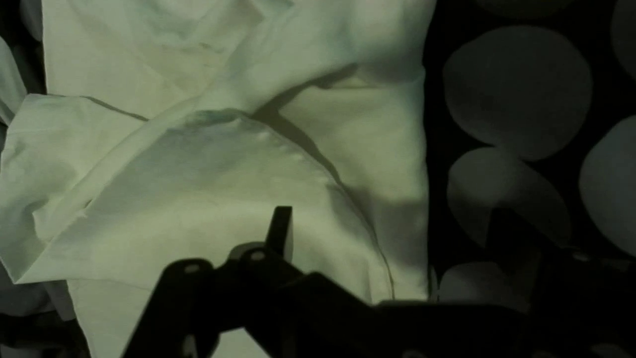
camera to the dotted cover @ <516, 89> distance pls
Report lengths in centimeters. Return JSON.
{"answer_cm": 14.4}

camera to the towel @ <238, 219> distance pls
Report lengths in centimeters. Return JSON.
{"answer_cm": 22.9}

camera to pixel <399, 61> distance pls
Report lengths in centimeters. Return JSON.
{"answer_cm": 15.9}

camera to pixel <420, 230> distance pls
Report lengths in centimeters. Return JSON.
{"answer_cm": 18.3}

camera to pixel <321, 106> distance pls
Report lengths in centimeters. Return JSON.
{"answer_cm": 18.8}

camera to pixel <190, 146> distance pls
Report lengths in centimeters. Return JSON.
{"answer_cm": 21.5}

